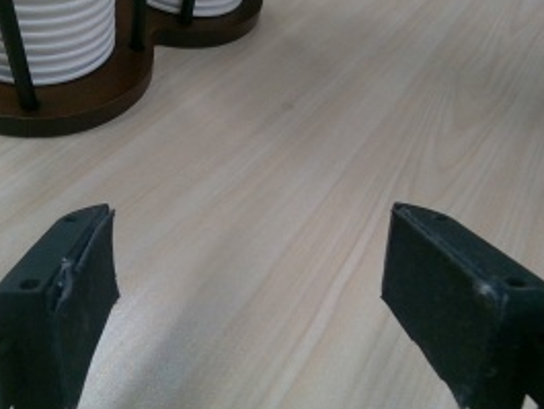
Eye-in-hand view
Q: The dark wooden holder @ 70,99 is how far from the camera? [inches]
A: approx. 7.0 in
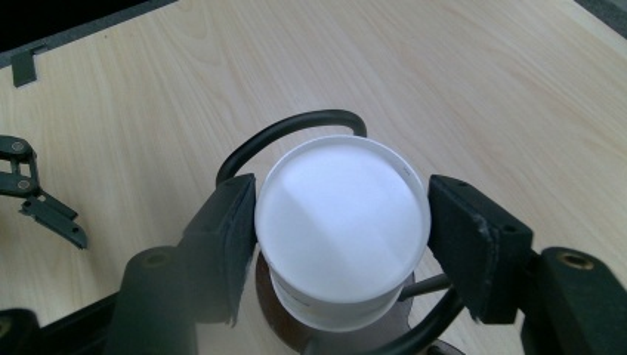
Q: The top white cup @ 342,222 is how far from the camera? [inches]
A: approx. 3.4 in
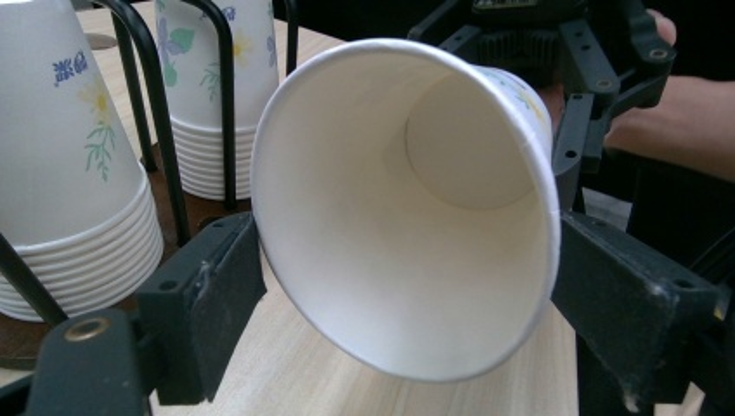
Q: The spot at 245,73 is how far from the camera? [inches]
A: approx. 7.7 in
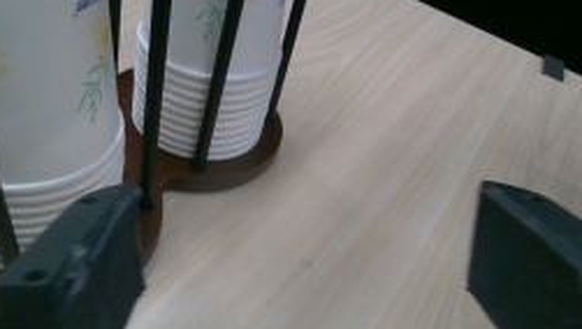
Q: The spot at 8,228 is how far from the camera? [inches]
A: approx. 6.0 in
